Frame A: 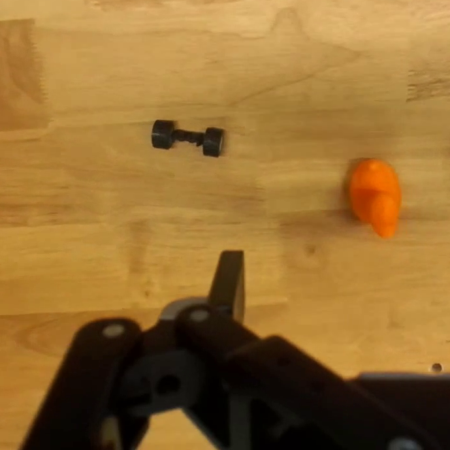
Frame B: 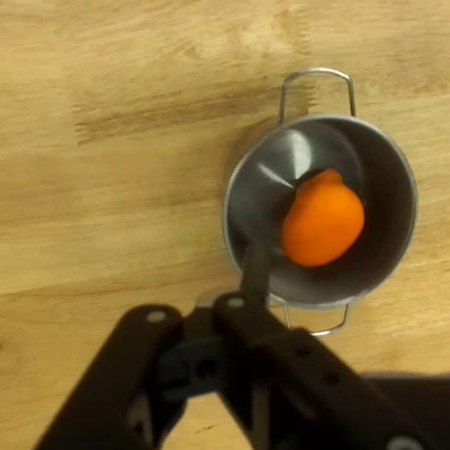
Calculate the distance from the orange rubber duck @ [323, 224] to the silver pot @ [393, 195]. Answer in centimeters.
4.1

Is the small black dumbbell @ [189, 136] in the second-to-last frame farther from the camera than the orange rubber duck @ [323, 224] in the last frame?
yep

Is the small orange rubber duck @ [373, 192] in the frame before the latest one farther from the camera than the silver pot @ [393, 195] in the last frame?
yep

